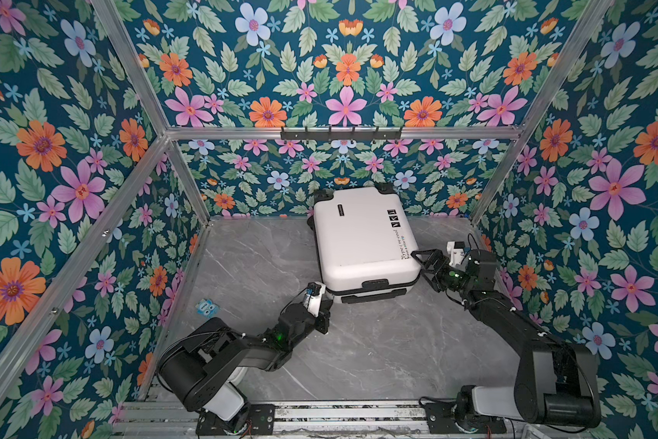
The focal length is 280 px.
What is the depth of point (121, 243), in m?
0.786
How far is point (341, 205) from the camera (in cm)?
95.7
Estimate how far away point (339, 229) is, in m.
0.914
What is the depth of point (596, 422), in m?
0.419
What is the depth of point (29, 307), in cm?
53.7
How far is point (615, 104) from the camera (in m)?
0.664
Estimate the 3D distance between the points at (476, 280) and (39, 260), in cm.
94.5
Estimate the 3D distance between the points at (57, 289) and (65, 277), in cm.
2.8
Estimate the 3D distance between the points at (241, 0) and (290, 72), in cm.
19.2
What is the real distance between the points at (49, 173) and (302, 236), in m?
0.762
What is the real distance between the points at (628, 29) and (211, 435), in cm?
138.4
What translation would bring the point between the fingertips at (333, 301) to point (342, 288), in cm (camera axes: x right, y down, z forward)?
2.9, -4.2, -1.4
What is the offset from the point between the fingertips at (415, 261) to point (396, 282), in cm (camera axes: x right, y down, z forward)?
-5.9, 6.3, 0.1
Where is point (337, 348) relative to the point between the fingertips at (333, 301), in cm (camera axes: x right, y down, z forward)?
1.4, 14.6, 0.2
